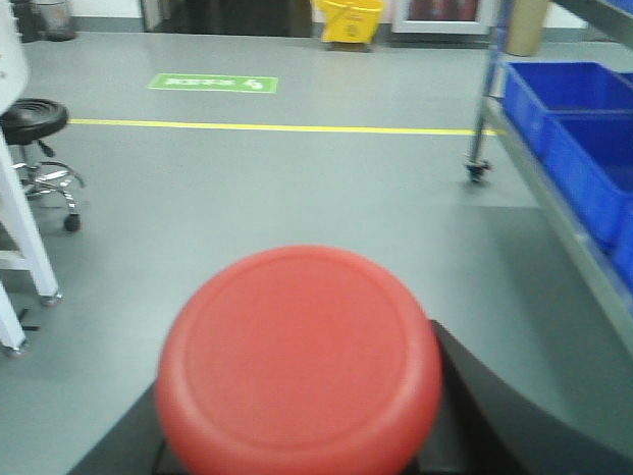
Question: Tell me if the point at (205, 325) is farther away than the point at (583, 352).
Answer: no

Question: Compare the point at (356, 170) with the point at (567, 159): which one is closer to the camera?
Answer: the point at (567, 159)

Question: Which one is farther, camera-wise: the point at (629, 15) or the point at (532, 247)?
Answer: the point at (532, 247)

Question: Give the 3D distance separating the point at (578, 191) and the point at (532, 247).
Answer: 1.9 ft

